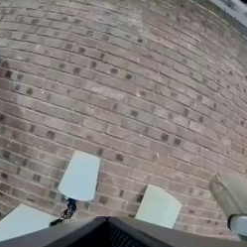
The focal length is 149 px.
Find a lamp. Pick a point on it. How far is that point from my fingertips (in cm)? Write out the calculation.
Where the fingertips would meet: pixel (121, 211), depth ≈ 11.0 cm
Lamp: pixel (81, 178), depth ≈ 57.5 cm
Forward = object depth - fingertip depth = 57.5 - 11.0 = 46.5 cm
Right of the fingertips ≈ -12.3 cm
Down from the fingertips ≈ 8.5 cm
Total distance = sqrt(forward^2 + right^2 + down^2) = sqrt(46.5^2 + (-12.3)^2 + 8.5^2) = 48.8 cm
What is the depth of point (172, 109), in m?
0.781
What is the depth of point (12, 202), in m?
0.705
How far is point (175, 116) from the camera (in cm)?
78.3
